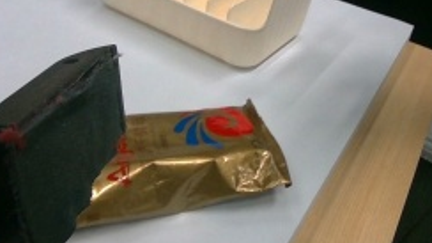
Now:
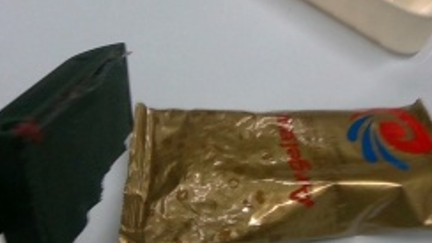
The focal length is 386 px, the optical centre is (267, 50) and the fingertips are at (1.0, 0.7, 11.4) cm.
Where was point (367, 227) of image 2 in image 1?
[189, 202]
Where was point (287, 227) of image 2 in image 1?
[106, 206]
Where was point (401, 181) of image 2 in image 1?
[214, 156]
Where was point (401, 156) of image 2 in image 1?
[220, 140]
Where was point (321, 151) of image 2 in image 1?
[147, 142]
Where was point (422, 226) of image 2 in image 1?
[235, 193]
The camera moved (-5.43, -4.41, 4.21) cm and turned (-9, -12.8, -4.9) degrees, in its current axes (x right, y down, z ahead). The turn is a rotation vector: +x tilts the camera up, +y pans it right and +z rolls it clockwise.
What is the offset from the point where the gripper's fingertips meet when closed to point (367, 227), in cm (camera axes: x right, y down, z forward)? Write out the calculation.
Same point in image 1: (189, 202)
Lens distortion: small
Without the rotation = (189, 202) rotated by (9, 12.8, 4.9) degrees = (269, 130)
Parallax in x = 269 - 367 = -98 px
Pixels from centre = 269 - 267 = 2 px
Depth = (focal length * move right - pixels from centre * move ahead) / parallax = (386 * (-5.43) - 2 * 4.21) / (-98) = (-2095.98 - 8.42) / (-98) = -2104.4 / (-98) = 21.5 cm
Right of the camera = (x - centre x) * depth / focal length = (367 - 267) * 21.5 / 386 = 5.6 cm
Down from the camera = (y - centre y) * depth / focal length = (227 - 50) * 21.5 / 386 = 9.9 cm
Offset = (right, down, depth) - fingertips = (5.6, 9.9, 21.5) - (1.0, 0.7, 11.4) = (4.6, 9.2, 10.1) cm
Would the fingertips close on that exact spot? no
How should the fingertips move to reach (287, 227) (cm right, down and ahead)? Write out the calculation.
Same point in image 1: (106, 206)
Lens distortion: small
Without the rotation = (106, 206) rotated by (9, 12.8, 4.9) degrees = (196, 122)
Parallax in y = 122 - 227 = -105 px
Pixels from centre = 122 - 50 = 72 px
Depth = (focal length * move down - pixels from centre * move ahead) / parallax = (386 * (-4.41) - 72 * 4.21) / (-105) = (-1702.26 - 303.12) / (-105) = -2005.38 / (-105) = 19.1 cm
Right of the camera = (x - centre x) * depth / focal length = (287 - 267) * 19.1 / 386 = 1.0 cm
Down from the camera = (y - centre y) * depth / focal length = (227 - 50) * 19.1 / 386 = 8.8 cm
Offset = (right, down, depth) - fingertips = (1.0, 8.8, 19.1) - (1.0, 0.7, 11.4) = (0.0, 8.1, 7.7) cm
Would the fingertips close on that exact spot? no
